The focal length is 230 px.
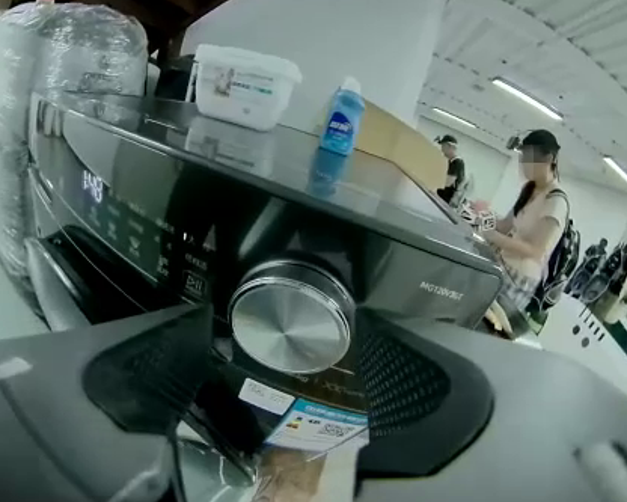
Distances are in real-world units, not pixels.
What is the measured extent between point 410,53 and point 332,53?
521mm

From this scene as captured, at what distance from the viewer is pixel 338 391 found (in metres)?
0.153

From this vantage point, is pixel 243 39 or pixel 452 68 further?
pixel 452 68

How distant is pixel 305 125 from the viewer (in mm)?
1365

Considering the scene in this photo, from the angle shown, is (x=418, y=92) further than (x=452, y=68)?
No

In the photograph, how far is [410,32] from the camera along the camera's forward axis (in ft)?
3.245

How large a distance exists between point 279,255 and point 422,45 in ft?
6.084

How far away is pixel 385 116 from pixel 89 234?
40.54 inches

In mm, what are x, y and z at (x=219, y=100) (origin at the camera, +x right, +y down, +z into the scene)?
(-137, -219, 266)

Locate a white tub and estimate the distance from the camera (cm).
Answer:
(244, 86), 25.3 cm

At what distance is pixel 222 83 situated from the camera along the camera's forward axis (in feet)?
0.826

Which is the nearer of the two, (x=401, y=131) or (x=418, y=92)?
(x=401, y=131)

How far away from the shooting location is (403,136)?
82.4 centimetres

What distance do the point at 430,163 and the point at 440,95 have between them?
5.182 metres

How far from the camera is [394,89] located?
120.6cm

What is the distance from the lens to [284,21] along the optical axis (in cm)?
100.8

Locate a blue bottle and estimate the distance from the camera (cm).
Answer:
(341, 131), 30.5 cm

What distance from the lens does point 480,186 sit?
17.726 feet

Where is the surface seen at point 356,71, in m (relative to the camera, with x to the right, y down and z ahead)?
(0.313, -1.117, 1.158)
